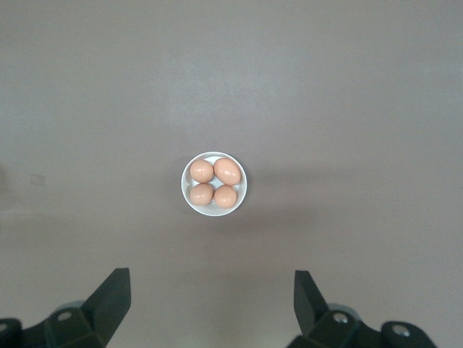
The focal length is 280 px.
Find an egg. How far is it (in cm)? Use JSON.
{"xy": [227, 170], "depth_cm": 50.5}
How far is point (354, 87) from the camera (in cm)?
51.9
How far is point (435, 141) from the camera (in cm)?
53.2
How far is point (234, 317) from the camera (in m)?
0.605
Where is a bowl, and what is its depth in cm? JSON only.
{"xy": [211, 209], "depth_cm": 52.4}
